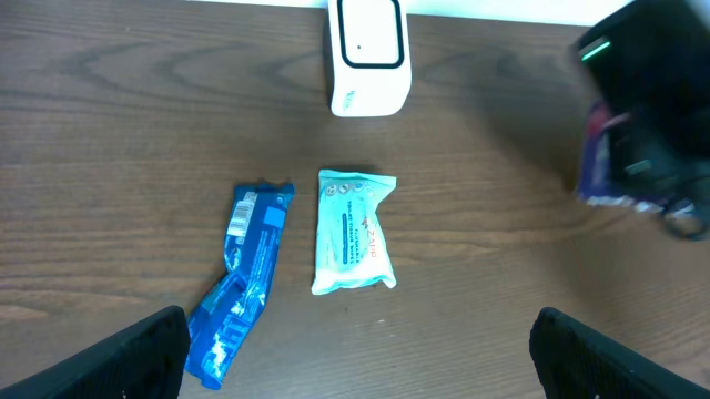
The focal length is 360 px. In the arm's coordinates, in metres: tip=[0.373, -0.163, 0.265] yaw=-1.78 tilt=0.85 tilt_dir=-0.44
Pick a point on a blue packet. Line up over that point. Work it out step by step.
Blue packet: pixel (223, 319)
Where the gripper would land: (282, 334)
Offset right in the image: about -0.053 m
Offset up in the image: about 0.011 m
Image right, in the arm's axes = (cos(yaw), sin(yaw)) = (cos(-1.78), sin(-1.78)) = (-0.208, -0.978)
Image up, in the arm's axes = (-sin(yaw), cos(yaw)) = (0.978, -0.208)
Move = offset right * image right + offset up * image up = -0.053 * (-0.208, -0.978) + 0.011 * (0.978, -0.208) = (0.022, 0.050) m
New position = tip + move = (0.373, -0.163) + (0.022, 0.050) = (0.395, -0.113) m
Length of the move = sqrt(0.022^2 + 0.050^2) = 0.055 m
Lined up before the move (within 0.02 m)? 0.055 >= 0.02, so no
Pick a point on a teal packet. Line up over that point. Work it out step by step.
Teal packet: pixel (353, 265)
Where the gripper would land: (282, 334)
Offset right in the image: about 0.058 m
Offset up in the image: about 0.062 m
Image right, in the arm's axes = (cos(yaw), sin(yaw)) = (cos(-1.78), sin(-1.78)) = (-0.208, -0.978)
Image up, in the arm's axes = (-sin(yaw), cos(yaw)) = (0.978, -0.208)
Move = offset right * image right + offset up * image up = 0.058 * (-0.208, -0.978) + 0.062 * (0.978, -0.208) = (0.049, -0.070) m
New position = tip + move = (0.373, -0.163) + (0.049, -0.070) = (0.422, -0.233) m
Length of the move = sqrt(0.049^2 + (-0.070)^2) = 0.085 m
Lined up before the move (within 0.02 m)? 0.085 >= 0.02, so no
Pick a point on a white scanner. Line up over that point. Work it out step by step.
White scanner: pixel (368, 62)
Where the gripper would land: (282, 334)
Offset right in the image: about 0.063 m
Offset up in the image: about 0.274 m
Image right, in the arm's axes = (cos(yaw), sin(yaw)) = (cos(-1.78), sin(-1.78)) = (-0.208, -0.978)
Image up, in the arm's axes = (-sin(yaw), cos(yaw)) = (0.978, -0.208)
Move = offset right * image right + offset up * image up = 0.063 * (-0.208, -0.978) + 0.274 * (0.978, -0.208) = (0.255, -0.119) m
New position = tip + move = (0.373, -0.163) + (0.255, -0.119) = (0.628, -0.282) m
Length of the move = sqrt(0.255^2 + (-0.119)^2) = 0.281 m
Lined up before the move (within 0.02 m)? 0.281 >= 0.02, so no
